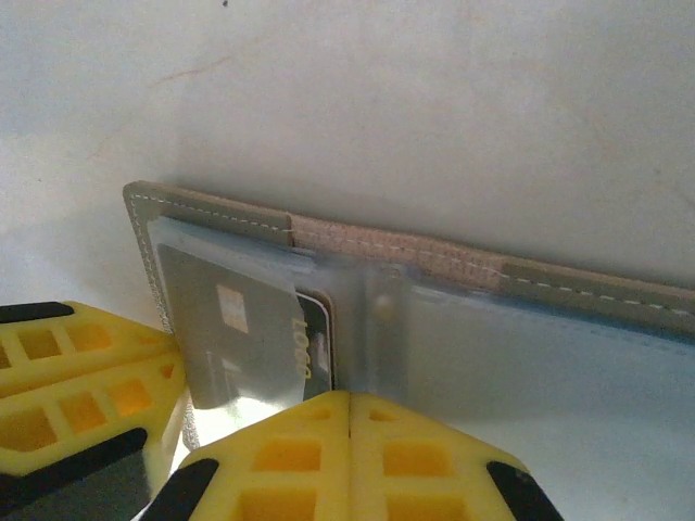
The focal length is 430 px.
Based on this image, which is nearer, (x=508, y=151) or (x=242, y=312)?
(x=508, y=151)

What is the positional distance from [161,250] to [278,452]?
0.212 feet

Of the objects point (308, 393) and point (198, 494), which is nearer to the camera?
point (198, 494)

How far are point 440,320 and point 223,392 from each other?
7.0 cm

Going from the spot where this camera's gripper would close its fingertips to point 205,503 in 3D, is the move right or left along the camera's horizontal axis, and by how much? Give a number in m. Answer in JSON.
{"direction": "left", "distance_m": 0.019}

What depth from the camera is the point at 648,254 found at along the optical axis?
6.6cm

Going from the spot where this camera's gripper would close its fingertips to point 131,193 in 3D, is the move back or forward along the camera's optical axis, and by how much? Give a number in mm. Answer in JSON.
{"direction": "forward", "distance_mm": 26}

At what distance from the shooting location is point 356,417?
7.8 cm

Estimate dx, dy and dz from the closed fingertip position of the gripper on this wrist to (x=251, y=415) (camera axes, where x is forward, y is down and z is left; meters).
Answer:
(0.023, 0.009, 0.027)

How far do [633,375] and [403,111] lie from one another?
0.197 ft

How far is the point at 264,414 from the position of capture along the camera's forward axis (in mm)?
113

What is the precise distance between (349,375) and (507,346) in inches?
1.34

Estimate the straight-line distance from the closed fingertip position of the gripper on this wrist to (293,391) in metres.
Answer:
0.016

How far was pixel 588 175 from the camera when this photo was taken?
0.219 ft

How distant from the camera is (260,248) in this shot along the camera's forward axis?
97mm

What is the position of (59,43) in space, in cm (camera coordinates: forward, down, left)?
(12.0, -6.2, 8.2)

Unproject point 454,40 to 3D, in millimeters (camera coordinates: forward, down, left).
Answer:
(69, -36, -18)

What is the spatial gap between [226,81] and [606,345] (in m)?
0.093

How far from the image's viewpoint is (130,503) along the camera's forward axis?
10.9 cm

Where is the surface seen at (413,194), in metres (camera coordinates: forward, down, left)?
(0.083, -0.013, -0.013)

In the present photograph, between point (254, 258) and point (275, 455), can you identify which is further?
point (254, 258)

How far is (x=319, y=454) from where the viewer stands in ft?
0.229

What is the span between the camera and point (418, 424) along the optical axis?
0.245 feet

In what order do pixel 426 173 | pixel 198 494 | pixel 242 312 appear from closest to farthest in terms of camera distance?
1. pixel 198 494
2. pixel 426 173
3. pixel 242 312

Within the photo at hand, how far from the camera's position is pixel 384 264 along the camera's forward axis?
0.087 m

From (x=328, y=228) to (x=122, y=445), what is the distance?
70mm

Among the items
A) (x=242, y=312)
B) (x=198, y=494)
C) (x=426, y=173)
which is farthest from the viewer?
(x=242, y=312)
